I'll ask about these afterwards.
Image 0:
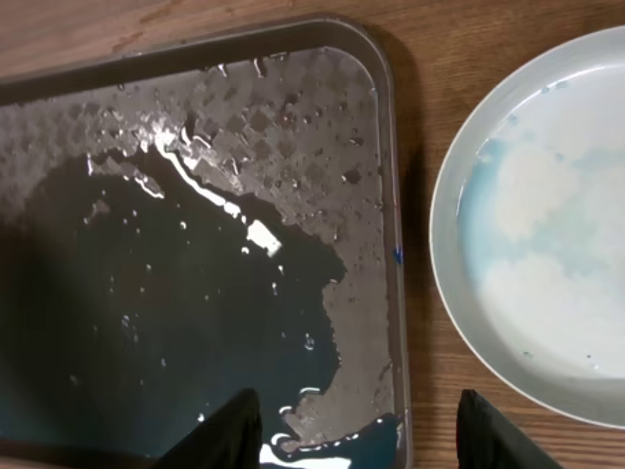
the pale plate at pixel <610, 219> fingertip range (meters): 0.191
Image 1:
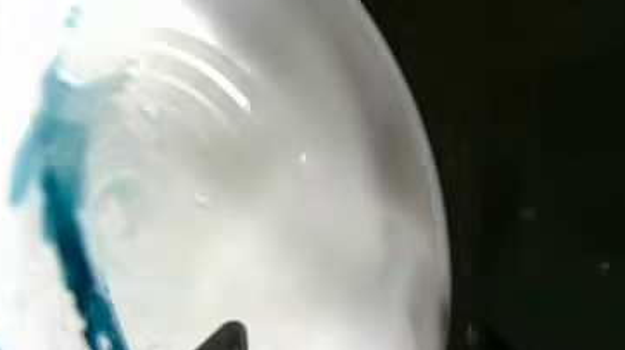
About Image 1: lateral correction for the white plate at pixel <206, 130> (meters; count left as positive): +0.038
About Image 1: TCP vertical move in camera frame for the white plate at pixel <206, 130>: up
